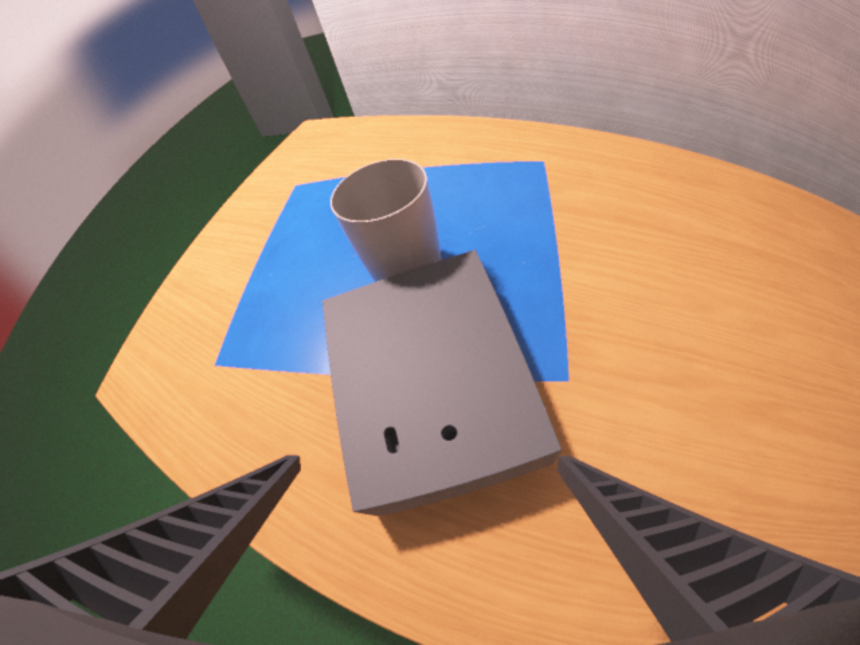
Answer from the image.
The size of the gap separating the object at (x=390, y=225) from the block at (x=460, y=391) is 7 millimeters.
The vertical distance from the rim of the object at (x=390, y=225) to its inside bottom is 108 millimeters.
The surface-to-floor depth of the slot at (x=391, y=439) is 15 millimeters.
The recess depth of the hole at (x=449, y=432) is 20 millimeters.
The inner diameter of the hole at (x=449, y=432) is 11 millimeters.
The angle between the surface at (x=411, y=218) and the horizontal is 89 deg.
